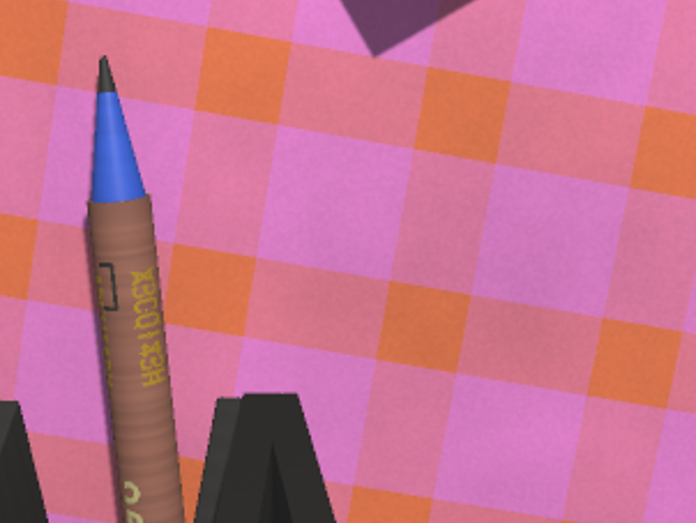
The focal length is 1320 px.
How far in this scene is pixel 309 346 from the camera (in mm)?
209

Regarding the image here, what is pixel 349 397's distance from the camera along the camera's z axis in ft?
0.69

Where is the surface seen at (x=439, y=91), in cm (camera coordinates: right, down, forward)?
(1.4, -2.6, 19.9)

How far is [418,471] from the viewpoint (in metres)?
0.21

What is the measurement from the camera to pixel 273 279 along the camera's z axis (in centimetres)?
20.7

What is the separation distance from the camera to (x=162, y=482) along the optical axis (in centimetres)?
20.6

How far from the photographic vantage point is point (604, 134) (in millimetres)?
199

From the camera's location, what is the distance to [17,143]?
0.674ft

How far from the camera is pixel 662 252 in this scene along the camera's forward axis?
20.2 centimetres
